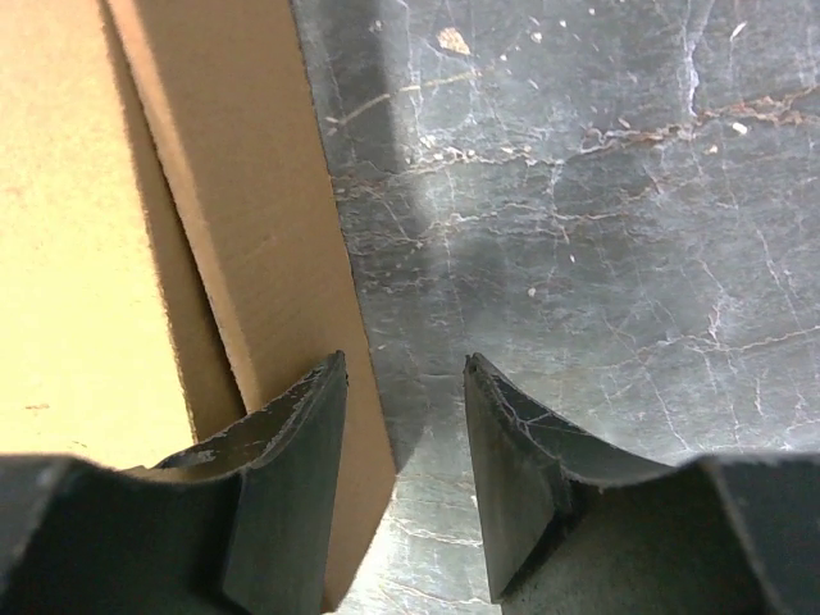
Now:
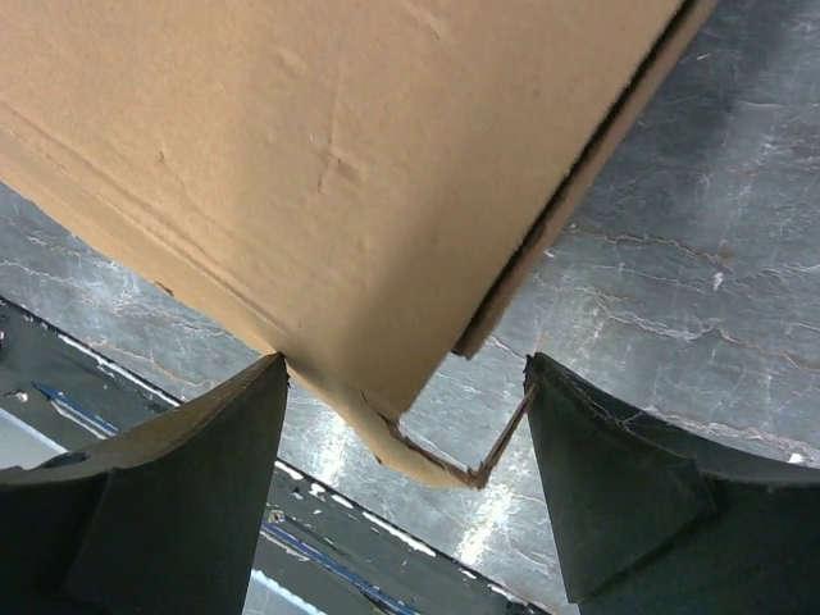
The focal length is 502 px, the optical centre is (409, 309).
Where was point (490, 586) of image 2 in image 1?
out of view
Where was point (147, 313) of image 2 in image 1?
hidden
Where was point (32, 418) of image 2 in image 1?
out of view
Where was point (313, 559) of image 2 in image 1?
out of view
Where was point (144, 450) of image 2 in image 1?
on the gripper
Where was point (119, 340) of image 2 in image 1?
hidden
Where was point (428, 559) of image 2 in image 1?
out of view
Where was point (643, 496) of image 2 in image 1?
on the gripper
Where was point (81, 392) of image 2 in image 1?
out of view
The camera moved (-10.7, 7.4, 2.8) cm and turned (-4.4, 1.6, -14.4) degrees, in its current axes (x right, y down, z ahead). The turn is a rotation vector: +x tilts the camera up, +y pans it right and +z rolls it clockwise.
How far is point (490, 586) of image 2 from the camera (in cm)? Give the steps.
In image 1: out of view, so can't triangulate
Depth by eye: about 28.0 cm
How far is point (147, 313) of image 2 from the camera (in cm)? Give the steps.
In image 1: hidden, so can't triangulate
Depth by eye: about 30.0 cm
